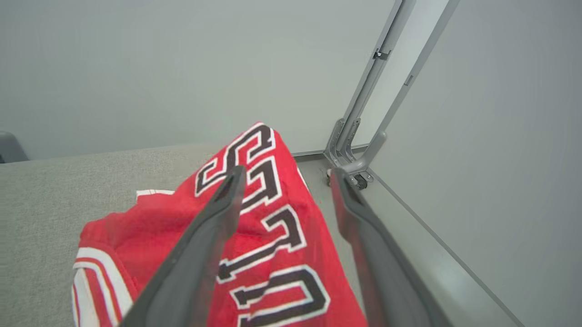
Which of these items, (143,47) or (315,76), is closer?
(143,47)

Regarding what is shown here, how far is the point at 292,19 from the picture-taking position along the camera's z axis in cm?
58.9

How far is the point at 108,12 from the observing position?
41.7cm

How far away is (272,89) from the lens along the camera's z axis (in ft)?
2.276

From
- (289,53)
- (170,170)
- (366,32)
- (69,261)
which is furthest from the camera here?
(366,32)

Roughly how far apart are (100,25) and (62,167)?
1.042 feet

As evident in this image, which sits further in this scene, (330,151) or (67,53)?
(330,151)

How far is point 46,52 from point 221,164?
532 millimetres

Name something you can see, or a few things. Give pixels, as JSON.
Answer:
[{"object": "garment", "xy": [273, 236]}]

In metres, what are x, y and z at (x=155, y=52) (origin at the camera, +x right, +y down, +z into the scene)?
(-0.301, -0.245, 0.495)

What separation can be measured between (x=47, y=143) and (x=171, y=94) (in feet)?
1.016

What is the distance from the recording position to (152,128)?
0.601m

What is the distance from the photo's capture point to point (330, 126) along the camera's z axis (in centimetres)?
93.7

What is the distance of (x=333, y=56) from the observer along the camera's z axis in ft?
2.375

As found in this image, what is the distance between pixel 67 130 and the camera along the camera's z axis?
0.508 meters

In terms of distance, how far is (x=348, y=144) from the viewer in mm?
1002

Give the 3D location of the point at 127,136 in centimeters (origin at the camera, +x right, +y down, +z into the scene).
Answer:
(-42.9, -6.3, 58.2)

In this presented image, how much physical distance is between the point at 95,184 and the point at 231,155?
23.1 cm
